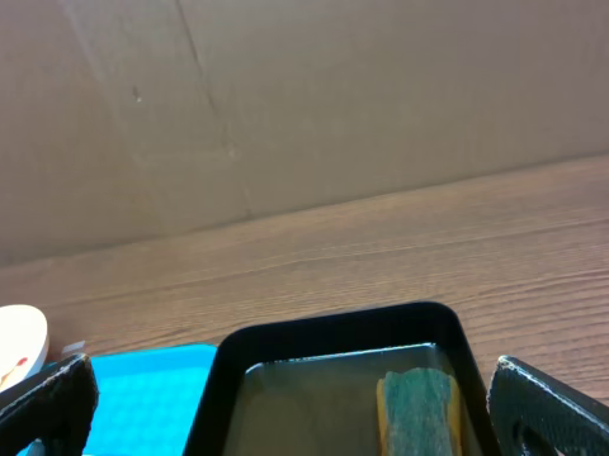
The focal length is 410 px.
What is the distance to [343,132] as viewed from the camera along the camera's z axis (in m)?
0.593

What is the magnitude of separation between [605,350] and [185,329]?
372 millimetres

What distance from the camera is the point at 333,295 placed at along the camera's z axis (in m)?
0.434

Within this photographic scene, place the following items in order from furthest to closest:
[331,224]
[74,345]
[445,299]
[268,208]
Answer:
[268,208]
[331,224]
[74,345]
[445,299]

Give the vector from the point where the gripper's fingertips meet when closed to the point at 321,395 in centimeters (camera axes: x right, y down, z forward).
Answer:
(1.6, 9.4, 22.0)

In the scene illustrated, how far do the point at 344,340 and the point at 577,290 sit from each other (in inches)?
8.12

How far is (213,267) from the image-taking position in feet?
1.799

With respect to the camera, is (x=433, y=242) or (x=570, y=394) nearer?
(x=570, y=394)

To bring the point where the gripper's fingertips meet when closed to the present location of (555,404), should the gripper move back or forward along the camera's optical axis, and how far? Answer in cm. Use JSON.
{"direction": "back", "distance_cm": 2.1}

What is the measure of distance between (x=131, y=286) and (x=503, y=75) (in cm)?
57.2

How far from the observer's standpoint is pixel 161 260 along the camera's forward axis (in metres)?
0.607

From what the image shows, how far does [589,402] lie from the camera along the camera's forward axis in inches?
2.83

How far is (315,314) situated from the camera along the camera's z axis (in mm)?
415

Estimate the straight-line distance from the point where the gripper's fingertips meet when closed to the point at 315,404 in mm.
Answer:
236

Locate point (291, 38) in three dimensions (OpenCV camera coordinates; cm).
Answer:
(-1.8, -24.8, 53.5)

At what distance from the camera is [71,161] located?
2.089 ft

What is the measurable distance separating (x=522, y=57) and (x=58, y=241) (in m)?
0.779

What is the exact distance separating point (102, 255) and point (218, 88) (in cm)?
34.8

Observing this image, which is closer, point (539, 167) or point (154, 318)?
point (154, 318)

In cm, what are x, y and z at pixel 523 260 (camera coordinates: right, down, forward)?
(21.6, 3.2, 41.3)

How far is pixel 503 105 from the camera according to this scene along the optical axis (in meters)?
0.564

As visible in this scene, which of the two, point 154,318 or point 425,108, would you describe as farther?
point 425,108

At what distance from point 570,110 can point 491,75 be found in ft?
0.400

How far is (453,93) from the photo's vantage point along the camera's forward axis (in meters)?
0.558

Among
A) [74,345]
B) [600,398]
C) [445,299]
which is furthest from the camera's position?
[74,345]

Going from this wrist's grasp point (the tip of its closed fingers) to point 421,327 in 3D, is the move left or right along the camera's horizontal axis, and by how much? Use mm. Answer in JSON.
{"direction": "right", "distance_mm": 96}

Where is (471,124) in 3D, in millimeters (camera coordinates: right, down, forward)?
(231, -144, 578)
